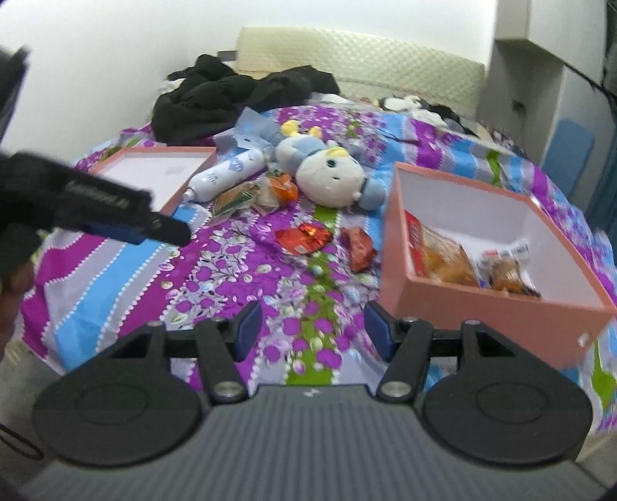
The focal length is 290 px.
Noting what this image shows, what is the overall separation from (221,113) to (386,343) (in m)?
0.907

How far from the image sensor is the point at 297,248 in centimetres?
42.8

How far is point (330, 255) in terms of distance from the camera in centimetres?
45.1

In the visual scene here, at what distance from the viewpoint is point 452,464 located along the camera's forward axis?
0.033 m

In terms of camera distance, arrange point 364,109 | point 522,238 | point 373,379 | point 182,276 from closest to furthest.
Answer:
point 373,379 < point 182,276 < point 522,238 < point 364,109

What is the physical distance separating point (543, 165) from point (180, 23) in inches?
111.78

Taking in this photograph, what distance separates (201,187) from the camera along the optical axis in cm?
51.9

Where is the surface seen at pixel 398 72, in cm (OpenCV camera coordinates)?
(60.6, -117.8, 172.1)

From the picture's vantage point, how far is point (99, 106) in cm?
112.0

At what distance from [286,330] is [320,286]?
88mm

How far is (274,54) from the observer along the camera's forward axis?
176.7cm

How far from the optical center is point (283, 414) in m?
0.048

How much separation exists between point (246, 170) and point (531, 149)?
208.5cm

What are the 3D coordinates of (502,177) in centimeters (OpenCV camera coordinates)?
(60.2, -19.3, 75.0)

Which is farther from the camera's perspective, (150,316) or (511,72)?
(511,72)

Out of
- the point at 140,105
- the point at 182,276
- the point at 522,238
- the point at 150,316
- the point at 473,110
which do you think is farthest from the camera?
the point at 473,110

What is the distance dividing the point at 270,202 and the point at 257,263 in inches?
5.87

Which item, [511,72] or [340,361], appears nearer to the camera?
[340,361]

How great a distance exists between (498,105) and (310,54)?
4.851 ft

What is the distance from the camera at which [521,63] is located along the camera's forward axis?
1448 mm

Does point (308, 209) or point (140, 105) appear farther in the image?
point (140, 105)

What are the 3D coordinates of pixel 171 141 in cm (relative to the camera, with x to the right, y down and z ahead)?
(-43.3, -29.7, 76.5)

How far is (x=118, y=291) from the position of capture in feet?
1.026
